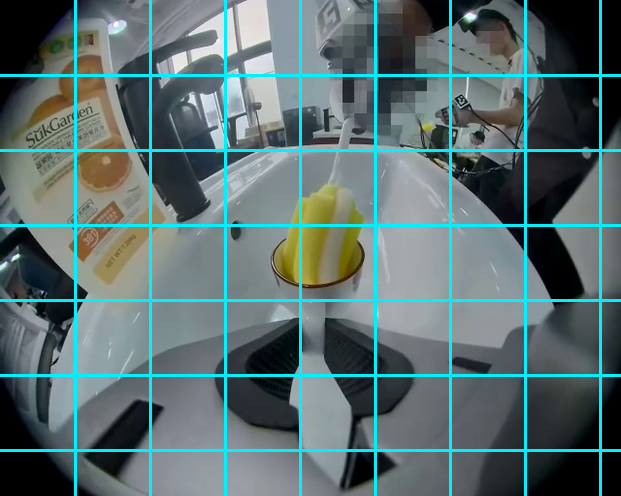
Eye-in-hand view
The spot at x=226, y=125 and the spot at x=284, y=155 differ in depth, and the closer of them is the spot at x=284, y=155.
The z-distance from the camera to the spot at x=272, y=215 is nine inches.
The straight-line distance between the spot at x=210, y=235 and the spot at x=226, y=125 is one hundred ninety-four inches.
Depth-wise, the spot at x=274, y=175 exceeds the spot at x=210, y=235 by four inches.
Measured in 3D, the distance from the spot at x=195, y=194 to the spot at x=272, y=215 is four inches.
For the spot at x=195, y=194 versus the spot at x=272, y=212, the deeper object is the spot at x=272, y=212.
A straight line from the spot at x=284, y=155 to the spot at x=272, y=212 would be seven inches long.
